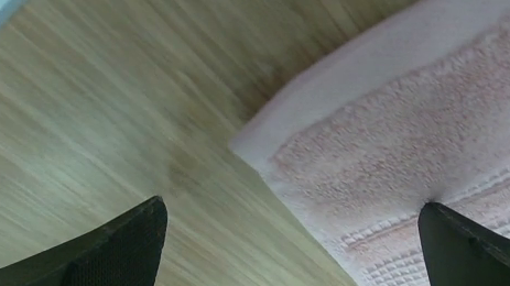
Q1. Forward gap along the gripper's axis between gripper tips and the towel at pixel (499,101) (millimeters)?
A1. 13 mm

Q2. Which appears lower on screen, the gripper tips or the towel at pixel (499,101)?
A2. The gripper tips

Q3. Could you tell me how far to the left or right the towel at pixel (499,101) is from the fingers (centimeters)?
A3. Right: 6.1 cm

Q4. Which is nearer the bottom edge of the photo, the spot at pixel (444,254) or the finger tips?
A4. The spot at pixel (444,254)

